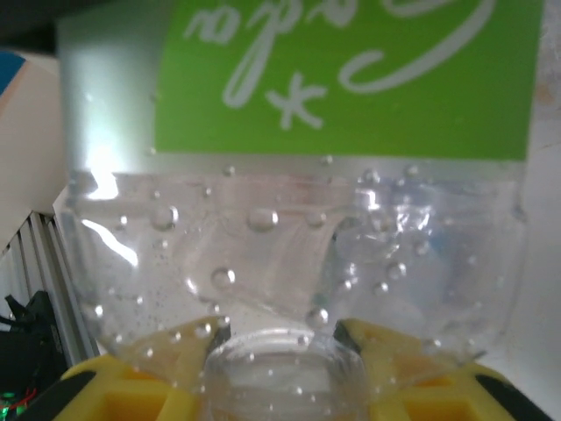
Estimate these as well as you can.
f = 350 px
How far off is point <66, 356> from whoever took this picture? Tell me briefly. Point <66, 356> is at a depth of 14.6 inches.
How far off is point <46, 93> from whoever took this picture? Tell me briefly. Seen from the camera, point <46, 93> lies at a depth of 20.8 inches.
What's the camera depth reading for point <46, 369>? Tell me briefly. Point <46, 369> is at a depth of 14.3 inches.
Distance of point <484, 357> from the lens? Tell me briefly. Seen from the camera, point <484, 357> lies at a depth of 6.6 inches.
